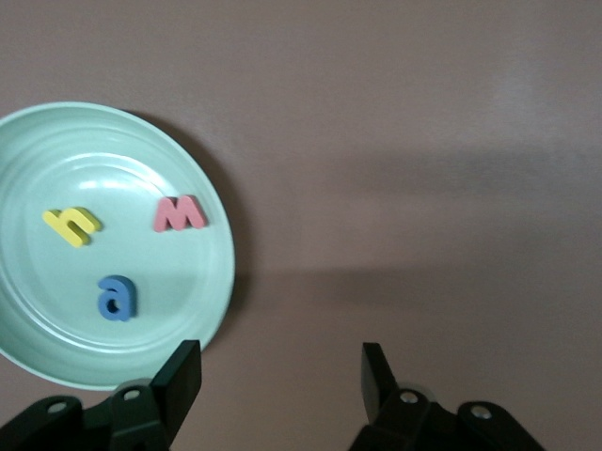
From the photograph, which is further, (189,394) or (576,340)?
(576,340)

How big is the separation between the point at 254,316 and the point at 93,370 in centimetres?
12.6

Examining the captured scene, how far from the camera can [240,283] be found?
272 mm

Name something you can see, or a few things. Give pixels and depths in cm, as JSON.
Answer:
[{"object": "round pale mint-green plastic plate", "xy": [57, 161], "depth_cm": 25.1}]

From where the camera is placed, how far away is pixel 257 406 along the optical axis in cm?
29.0

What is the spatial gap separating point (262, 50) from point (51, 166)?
0.17m

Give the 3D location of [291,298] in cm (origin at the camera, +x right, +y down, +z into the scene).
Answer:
(-1.0, 5.1, 27.3)

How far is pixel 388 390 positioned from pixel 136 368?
8.68 inches

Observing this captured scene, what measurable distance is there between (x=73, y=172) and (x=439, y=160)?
0.840 feet

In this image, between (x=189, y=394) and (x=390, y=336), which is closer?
(x=189, y=394)

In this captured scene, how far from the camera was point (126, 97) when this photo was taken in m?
0.25

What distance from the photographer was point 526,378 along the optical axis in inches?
11.15

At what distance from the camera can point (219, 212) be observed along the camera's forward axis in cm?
23.9

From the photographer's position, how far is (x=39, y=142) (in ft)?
0.80

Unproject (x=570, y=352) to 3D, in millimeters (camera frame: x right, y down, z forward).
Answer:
(206, 95, 279)

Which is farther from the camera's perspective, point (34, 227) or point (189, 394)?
point (34, 227)

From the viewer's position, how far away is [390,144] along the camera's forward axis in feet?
0.82

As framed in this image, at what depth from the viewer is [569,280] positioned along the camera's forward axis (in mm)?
268
